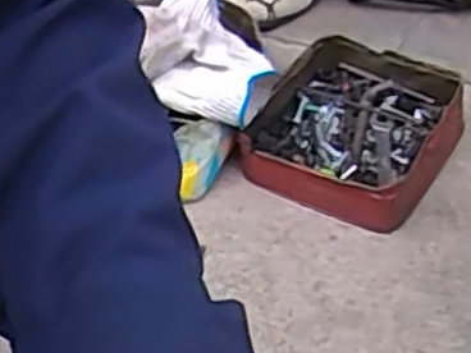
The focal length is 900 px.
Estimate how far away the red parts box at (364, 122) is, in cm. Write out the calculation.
Endpoints: (270, 96), (445, 166)
Real span ≈ 16.6 cm
Span in the image = sqrt((445 - 270)^2 + (166 - 96)^2) = 188 px
Depth = focal length * real span / span in the image = 900 * 16.6 / 188 = 79.5 cm
